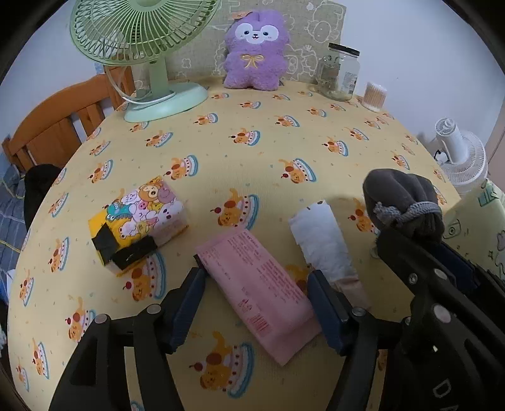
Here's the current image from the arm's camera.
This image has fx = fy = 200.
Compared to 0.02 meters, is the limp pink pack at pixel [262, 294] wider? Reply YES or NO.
YES.
